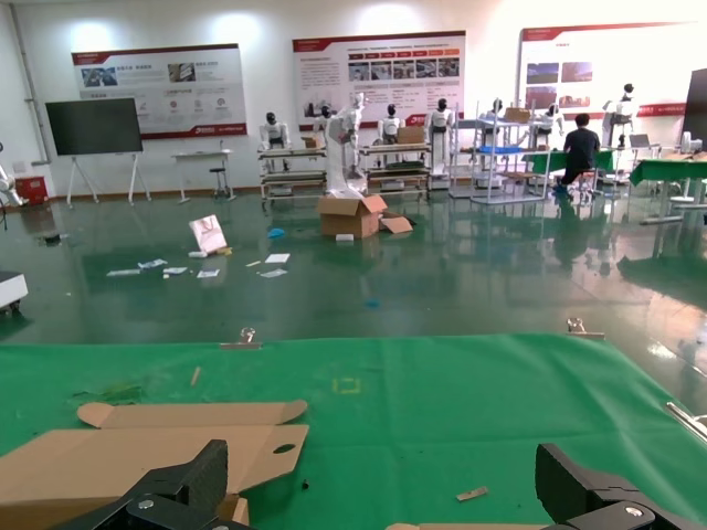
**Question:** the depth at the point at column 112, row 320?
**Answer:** roughly 9.4 feet

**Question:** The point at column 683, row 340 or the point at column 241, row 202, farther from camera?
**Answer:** the point at column 241, row 202

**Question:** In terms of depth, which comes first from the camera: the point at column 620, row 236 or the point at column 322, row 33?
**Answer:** the point at column 620, row 236

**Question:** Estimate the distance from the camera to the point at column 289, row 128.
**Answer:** roughly 24.3 feet

